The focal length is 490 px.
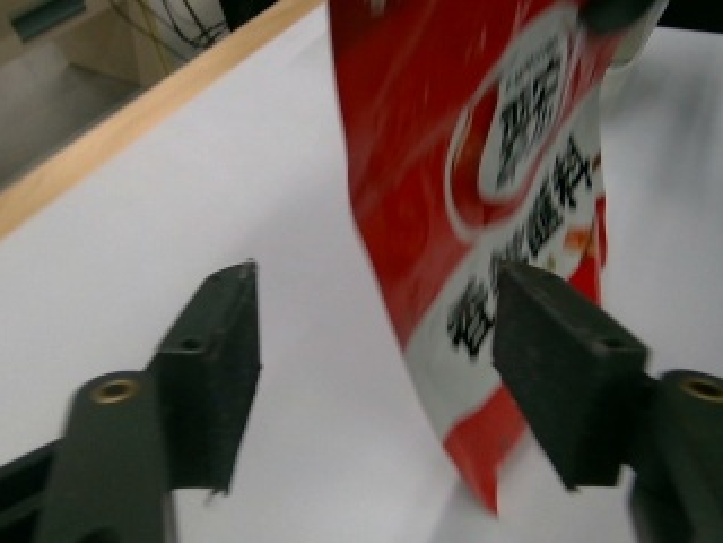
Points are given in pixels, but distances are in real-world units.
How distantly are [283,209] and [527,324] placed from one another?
282mm

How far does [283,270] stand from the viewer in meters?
0.32

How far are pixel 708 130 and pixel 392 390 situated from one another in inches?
12.47

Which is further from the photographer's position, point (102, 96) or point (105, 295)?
point (102, 96)

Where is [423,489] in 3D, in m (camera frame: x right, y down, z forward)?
(0.028, 0.101, 0.228)

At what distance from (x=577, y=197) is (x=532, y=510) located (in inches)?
5.42

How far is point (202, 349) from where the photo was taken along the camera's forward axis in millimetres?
70

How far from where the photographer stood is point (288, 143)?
404 millimetres

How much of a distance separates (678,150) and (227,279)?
0.38m

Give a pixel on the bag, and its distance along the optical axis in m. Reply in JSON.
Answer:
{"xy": [482, 136], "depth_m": 0.152}

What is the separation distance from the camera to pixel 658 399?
6.8 cm

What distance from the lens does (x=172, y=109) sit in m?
0.48

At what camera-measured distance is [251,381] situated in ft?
0.30

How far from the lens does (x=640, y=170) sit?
35.6 centimetres

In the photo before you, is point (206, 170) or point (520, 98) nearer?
point (520, 98)

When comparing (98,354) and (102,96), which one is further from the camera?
(102,96)

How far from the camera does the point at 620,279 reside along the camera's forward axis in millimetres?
293

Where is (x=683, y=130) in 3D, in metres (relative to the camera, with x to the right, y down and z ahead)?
(0.240, -0.106, 0.382)
